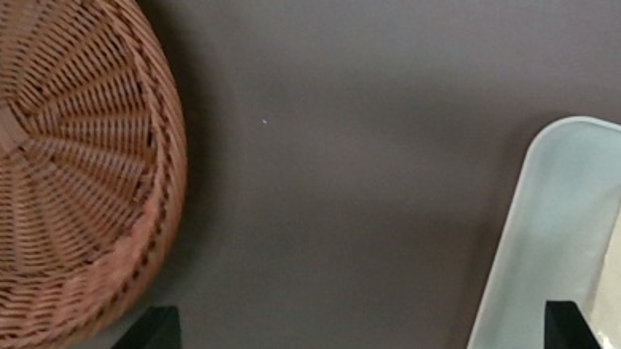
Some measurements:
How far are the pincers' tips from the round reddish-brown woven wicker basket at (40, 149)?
Estimated at 35.5 cm.

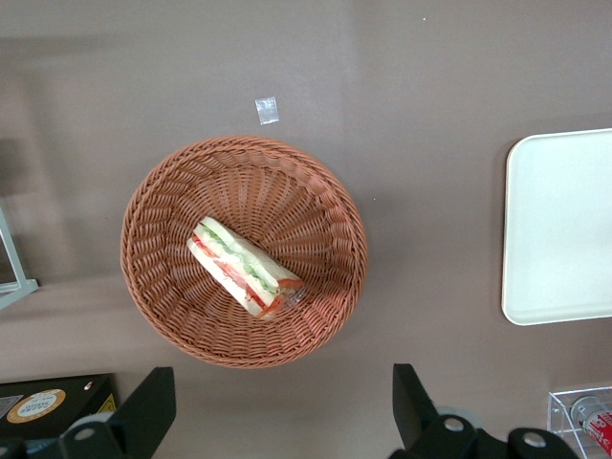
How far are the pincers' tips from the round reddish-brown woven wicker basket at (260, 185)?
Estimated at 33.1 cm.

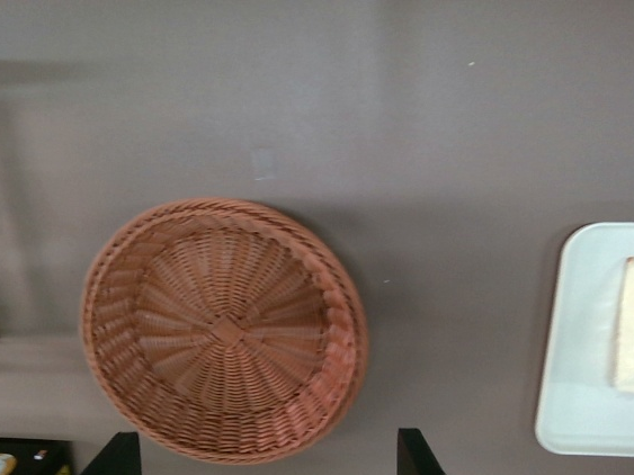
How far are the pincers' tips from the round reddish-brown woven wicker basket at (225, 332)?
Estimated at 33.3 cm.

